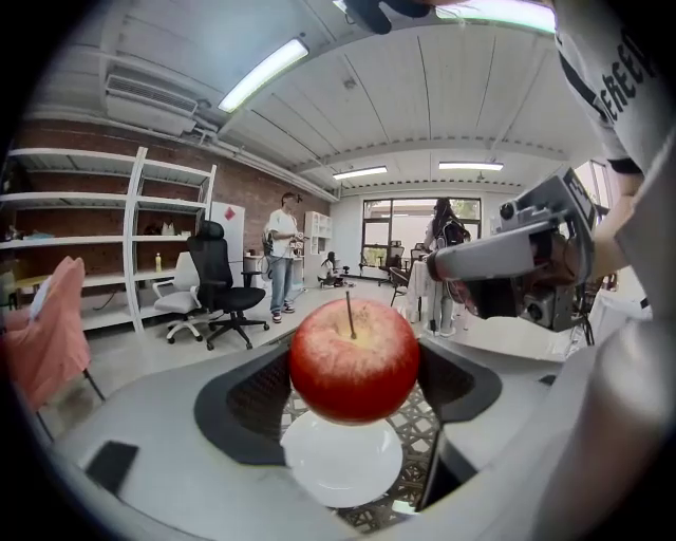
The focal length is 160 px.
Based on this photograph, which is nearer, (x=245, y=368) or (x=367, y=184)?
(x=245, y=368)

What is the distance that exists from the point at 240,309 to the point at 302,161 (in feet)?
10.15

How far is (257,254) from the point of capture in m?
2.73

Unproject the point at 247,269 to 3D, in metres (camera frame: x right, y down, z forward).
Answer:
(-1.661, 0.021, 2.324)

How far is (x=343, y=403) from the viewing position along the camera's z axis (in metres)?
0.09

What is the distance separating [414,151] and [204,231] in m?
2.94

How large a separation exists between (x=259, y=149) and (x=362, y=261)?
3814 millimetres

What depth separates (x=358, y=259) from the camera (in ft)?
15.61

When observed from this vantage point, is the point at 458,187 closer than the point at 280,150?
No

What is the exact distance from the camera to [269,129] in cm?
178.4

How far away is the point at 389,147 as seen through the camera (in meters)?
2.20

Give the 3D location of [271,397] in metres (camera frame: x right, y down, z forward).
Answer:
(-0.061, 0.102, 0.097)

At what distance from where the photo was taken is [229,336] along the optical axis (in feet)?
4.08

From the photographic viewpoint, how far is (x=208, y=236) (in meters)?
1.17

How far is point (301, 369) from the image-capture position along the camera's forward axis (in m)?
0.10

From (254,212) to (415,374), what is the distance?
10.630ft

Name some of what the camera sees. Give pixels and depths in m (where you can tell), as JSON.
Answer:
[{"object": "office chair", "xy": [222, 296], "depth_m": 1.092}, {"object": "apple", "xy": [354, 359], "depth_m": 0.097}, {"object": "small white plate", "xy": [341, 465]}]

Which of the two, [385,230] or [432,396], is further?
[385,230]
